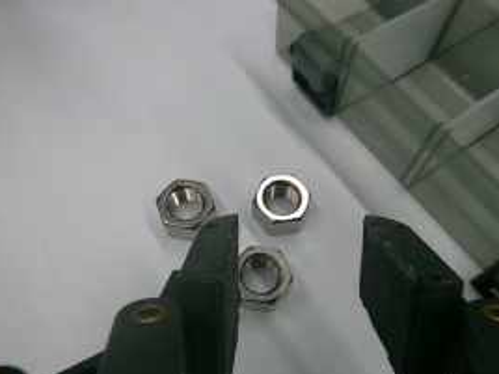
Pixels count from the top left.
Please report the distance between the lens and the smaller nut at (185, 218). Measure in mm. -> about 164 mm
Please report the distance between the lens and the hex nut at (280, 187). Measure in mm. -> about 164 mm
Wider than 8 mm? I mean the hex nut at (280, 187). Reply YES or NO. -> YES
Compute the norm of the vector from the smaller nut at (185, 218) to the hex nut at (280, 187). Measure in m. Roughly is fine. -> about 0.04 m
